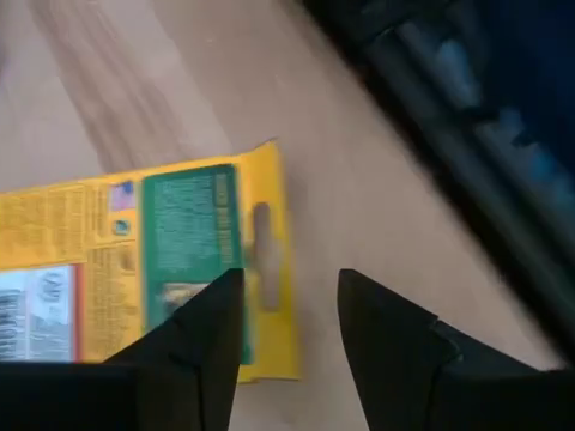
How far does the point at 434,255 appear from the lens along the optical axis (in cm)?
12.8

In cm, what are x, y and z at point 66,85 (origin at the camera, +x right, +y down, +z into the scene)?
(-9.0, -5.3, 15.0)

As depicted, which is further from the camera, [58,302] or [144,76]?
[144,76]

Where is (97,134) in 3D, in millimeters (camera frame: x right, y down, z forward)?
(-74, -31, 144)

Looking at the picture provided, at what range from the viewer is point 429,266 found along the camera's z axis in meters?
0.127

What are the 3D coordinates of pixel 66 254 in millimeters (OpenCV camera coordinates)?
(-74, 13, 123)

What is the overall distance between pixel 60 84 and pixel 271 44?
87 millimetres

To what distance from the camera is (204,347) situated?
0.061m

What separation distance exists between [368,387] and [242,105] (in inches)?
4.04

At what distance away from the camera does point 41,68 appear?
0.153 metres

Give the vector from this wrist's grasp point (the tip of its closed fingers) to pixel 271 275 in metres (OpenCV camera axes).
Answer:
(-0.005, -0.002, 0.005)

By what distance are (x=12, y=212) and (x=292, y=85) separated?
0.110m

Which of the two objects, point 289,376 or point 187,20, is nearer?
point 289,376

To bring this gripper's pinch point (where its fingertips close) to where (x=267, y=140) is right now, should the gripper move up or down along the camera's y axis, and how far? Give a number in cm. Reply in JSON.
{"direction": "up", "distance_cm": 4.7}

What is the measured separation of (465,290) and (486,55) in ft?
0.255

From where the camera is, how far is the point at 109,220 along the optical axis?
0.124 meters

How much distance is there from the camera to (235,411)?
12.0 centimetres

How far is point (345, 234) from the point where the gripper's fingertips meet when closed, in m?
0.031

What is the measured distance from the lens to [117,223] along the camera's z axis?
124 mm

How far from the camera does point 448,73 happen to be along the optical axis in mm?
132

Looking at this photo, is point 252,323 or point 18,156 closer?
point 252,323

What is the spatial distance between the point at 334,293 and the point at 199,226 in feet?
0.159

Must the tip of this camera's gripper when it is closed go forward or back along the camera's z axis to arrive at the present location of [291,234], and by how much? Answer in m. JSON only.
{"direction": "forward", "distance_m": 0.022}

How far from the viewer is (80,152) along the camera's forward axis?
14.3 centimetres
